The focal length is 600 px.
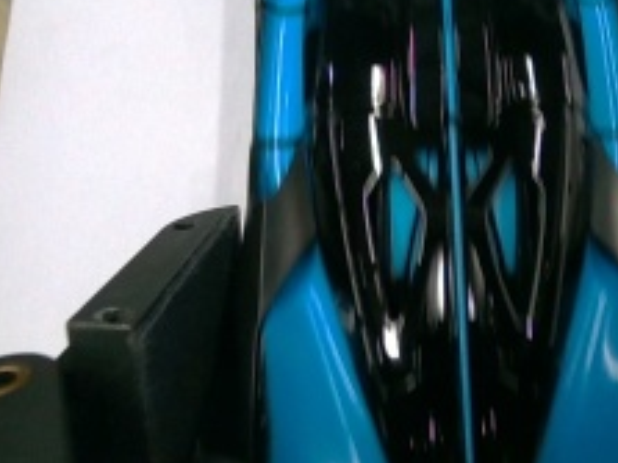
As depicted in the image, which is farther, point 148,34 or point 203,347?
point 148,34

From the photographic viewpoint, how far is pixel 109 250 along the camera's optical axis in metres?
0.12

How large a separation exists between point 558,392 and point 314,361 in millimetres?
28

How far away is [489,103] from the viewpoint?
0.243 feet

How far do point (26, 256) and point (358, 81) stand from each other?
80 mm

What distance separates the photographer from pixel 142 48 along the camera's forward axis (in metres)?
0.13

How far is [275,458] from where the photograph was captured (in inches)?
2.74

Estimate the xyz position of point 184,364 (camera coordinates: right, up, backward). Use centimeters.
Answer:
(-1.4, -1.5, -7.2)

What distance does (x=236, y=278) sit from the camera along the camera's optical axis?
0.09 m

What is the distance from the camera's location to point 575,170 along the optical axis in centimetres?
7.3

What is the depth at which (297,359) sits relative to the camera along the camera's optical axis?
0.07 meters

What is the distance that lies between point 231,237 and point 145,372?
26 mm

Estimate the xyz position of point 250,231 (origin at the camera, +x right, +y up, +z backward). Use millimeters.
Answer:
(-7, 0, -80)

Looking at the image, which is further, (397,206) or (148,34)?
(148,34)

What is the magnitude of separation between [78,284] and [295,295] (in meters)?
0.06

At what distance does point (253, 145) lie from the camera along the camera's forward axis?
8.4 cm

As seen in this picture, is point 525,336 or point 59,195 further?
point 59,195
